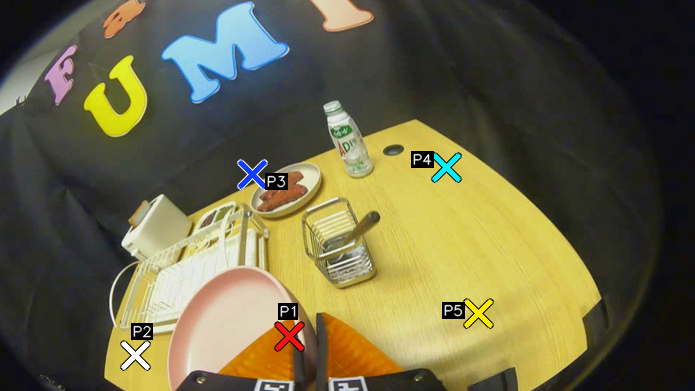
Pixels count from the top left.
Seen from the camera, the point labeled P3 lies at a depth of 724 millimetres.
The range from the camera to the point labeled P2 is 251 millimetres.
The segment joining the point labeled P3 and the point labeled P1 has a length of 704 millimetres.
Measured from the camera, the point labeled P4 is 452 millimetres away.
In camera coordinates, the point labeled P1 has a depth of 98 millimetres.
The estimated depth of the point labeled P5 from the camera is 202 millimetres.
